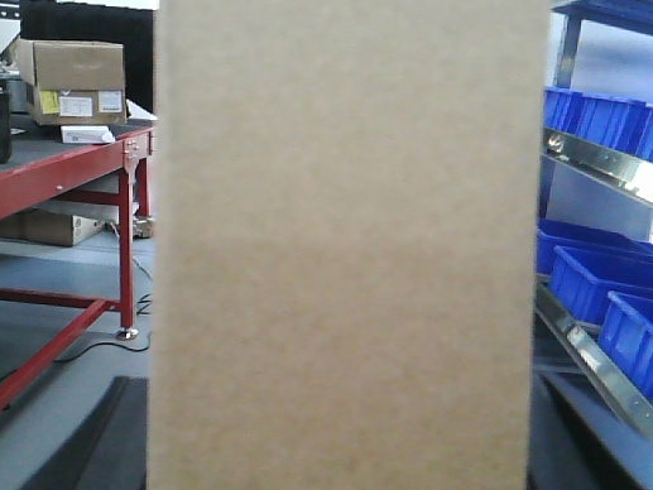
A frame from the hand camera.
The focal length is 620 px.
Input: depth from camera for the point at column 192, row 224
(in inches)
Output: Approx. 3.0 inches.
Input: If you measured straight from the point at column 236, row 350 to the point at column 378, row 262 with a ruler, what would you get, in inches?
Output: Approx. 0.8 inches.
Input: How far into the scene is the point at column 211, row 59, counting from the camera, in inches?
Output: Approx. 3.0 inches.
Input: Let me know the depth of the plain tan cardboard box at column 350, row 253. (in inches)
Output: Approx. 3.1 inches.
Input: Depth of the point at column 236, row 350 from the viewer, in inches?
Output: Approx. 3.1 inches.
